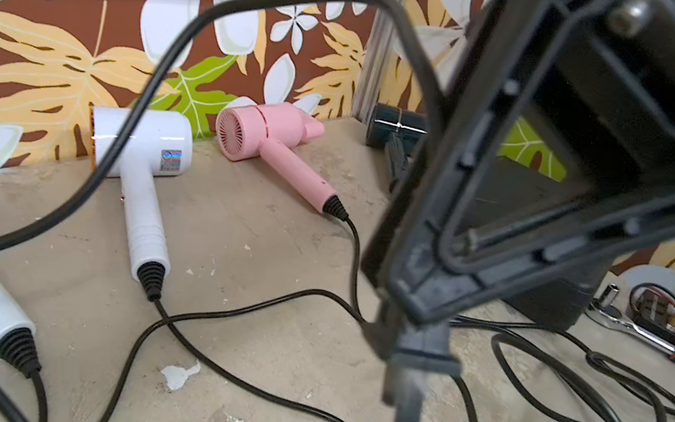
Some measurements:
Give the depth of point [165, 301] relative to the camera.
36.9 cm
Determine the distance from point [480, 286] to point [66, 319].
34.2 cm
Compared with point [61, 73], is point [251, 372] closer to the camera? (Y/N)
Y
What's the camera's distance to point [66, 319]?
32.5 cm
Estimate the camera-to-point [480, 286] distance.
9.8 cm
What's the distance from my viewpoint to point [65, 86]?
50.2 cm
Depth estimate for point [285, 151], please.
57.4 cm
